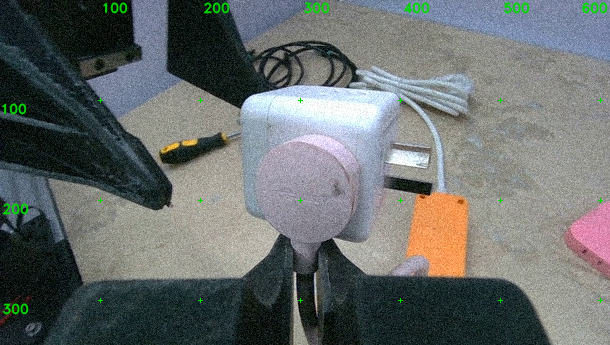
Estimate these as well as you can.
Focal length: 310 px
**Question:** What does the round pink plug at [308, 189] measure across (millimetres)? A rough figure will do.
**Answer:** The physical width of the round pink plug at [308, 189] comes out to 34 mm.

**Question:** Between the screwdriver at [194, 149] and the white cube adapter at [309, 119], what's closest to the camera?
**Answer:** Of the screwdriver at [194, 149] and the white cube adapter at [309, 119], the lower depth value goes to the white cube adapter.

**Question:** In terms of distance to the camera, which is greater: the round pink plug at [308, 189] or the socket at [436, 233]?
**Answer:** Comparing how far the round pink plug at [308, 189] and the socket at [436, 233] are from the camera, the farther is the socket.

